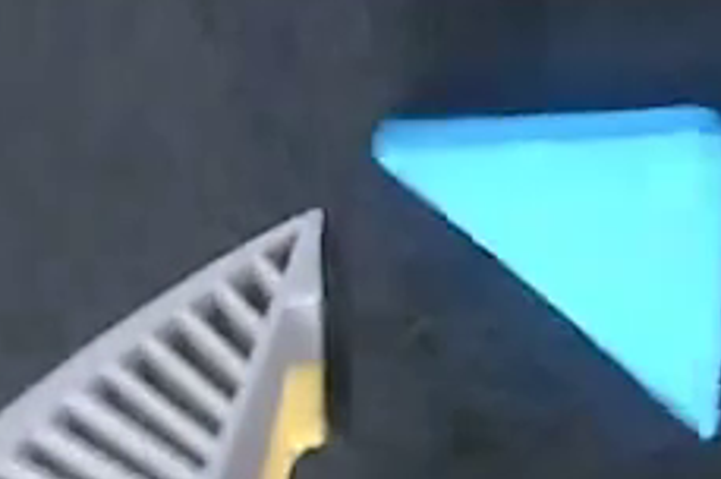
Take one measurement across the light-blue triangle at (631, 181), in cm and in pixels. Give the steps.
True span ≈ 2.3 cm
Endpoints: (535, 294), (696, 105)
Span in the image = √((696 - 535)² + (294 - 105)²) = 248 px
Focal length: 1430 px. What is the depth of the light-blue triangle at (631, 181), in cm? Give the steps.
Distance = focal length · true span / span in the image = 1430 · 2.3 / 248 = 13.3 cm
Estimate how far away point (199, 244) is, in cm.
14.1
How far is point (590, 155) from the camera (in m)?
0.130
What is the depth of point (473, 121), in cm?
13.5
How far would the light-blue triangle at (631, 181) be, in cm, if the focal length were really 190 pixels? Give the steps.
Distance = focal length · true span / span in the image = 190 · 2.3 / 248 = 1.8 cm
